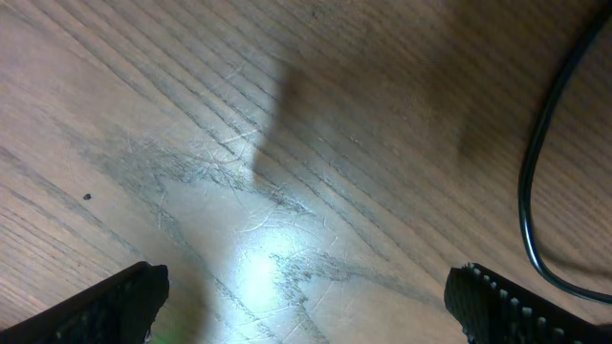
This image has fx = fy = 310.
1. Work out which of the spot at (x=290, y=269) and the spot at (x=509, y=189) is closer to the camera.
spot at (x=509, y=189)
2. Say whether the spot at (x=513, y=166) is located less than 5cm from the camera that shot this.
No.
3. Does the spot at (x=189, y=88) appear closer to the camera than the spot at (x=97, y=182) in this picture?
Yes.
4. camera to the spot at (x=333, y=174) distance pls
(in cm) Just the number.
13.8
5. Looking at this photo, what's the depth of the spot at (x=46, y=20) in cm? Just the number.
13.1
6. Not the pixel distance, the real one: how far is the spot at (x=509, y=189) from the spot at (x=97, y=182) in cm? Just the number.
19.2
